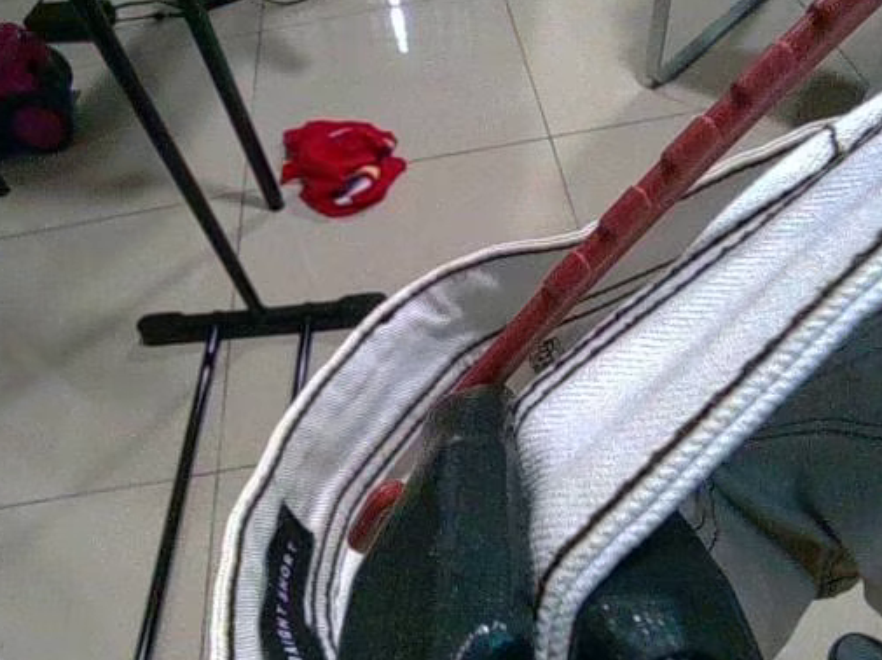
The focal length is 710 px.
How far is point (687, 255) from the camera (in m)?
0.093
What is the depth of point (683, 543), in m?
0.063
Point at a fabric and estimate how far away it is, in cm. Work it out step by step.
Position in the image: (343, 161)
Edges: (283, 169), (404, 169)
Apparent span = 404 - 283 = 121 px
Physical span ≈ 19.4 cm
Distance from the camera = focal length * physical span / apparent span = 710 * 19.4 / 121 = 113.8 cm
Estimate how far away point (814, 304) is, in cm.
6.2
